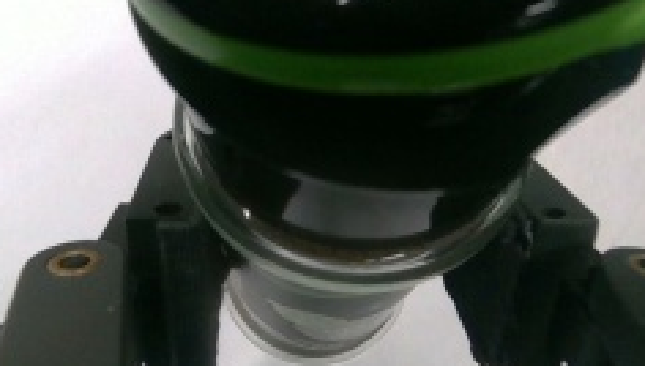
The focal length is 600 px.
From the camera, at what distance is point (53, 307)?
0.067 meters

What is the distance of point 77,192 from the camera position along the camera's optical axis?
8.31 inches

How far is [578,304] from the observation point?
83 millimetres

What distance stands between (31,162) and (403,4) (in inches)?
7.98

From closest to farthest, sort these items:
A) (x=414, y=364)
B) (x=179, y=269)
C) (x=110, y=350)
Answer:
(x=110, y=350)
(x=179, y=269)
(x=414, y=364)

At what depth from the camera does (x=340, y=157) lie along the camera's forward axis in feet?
0.188

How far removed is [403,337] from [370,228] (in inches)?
5.54

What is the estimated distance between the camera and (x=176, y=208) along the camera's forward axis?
8.5 centimetres

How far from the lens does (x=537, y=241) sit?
8.4cm

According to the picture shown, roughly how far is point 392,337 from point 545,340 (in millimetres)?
116

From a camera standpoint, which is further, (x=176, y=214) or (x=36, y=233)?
(x=36, y=233)

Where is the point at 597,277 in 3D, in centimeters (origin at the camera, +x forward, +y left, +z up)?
(8.1, -3.7, -1.3)

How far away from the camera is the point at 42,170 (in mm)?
213

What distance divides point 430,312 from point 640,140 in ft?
0.410

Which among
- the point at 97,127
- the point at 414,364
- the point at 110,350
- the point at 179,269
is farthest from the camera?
the point at 97,127

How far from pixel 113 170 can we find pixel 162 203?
0.468 ft

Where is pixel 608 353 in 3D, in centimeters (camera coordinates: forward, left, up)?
(7.3, -3.5, -2.1)

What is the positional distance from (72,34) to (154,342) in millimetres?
195

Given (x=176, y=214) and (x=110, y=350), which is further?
(x=176, y=214)

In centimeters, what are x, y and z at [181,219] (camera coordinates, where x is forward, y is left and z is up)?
(8.1, 2.0, -0.5)

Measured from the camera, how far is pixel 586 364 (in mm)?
80

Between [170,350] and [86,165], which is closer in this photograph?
[170,350]

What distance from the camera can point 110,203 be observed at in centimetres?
21.1
